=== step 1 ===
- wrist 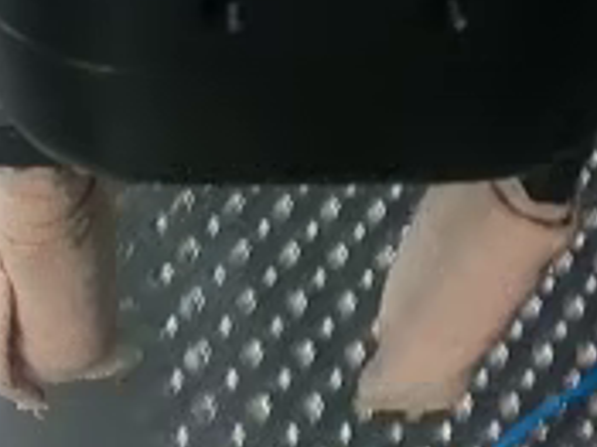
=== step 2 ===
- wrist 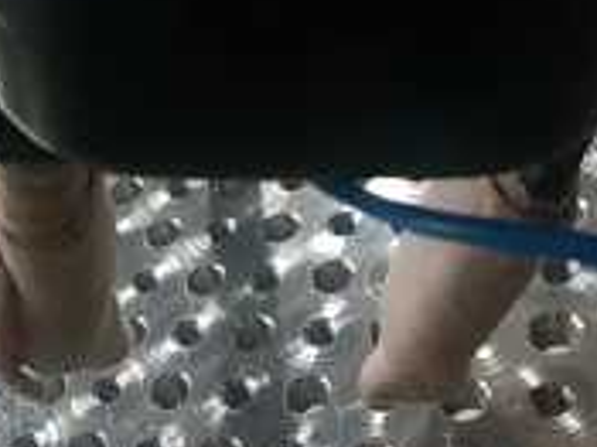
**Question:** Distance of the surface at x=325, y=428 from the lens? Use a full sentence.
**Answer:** The range from the camera to the surface at x=325, y=428 is 184 millimetres.

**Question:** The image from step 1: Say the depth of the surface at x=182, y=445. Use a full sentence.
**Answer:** The distance from the camera to the surface at x=182, y=445 is 343 millimetres.

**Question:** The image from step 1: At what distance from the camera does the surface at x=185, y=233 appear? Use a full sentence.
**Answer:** The z-distance from the camera to the surface at x=185, y=233 is 383 millimetres.

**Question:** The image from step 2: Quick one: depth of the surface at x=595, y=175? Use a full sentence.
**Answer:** The image puts the surface at x=595, y=175 at a depth of 208 millimetres.

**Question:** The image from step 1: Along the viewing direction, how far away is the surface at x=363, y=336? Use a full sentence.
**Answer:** The surface at x=363, y=336 lies at roughly 389 millimetres from the camera.

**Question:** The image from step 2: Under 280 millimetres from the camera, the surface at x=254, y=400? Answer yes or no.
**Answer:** yes

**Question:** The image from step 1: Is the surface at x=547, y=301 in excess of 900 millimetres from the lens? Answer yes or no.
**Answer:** no

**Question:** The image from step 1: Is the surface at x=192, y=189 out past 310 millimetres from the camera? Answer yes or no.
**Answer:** yes

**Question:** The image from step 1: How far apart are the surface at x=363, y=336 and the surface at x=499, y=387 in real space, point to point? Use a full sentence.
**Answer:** The estimated distance from the surface at x=499, y=387 to the surface at x=363, y=336 is 57 millimetres.

